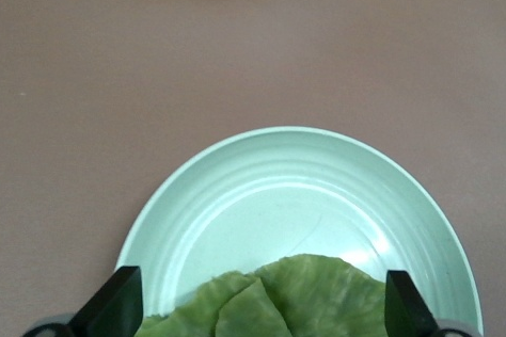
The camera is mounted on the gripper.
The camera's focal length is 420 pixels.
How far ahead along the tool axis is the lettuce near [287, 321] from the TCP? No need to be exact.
2 inches
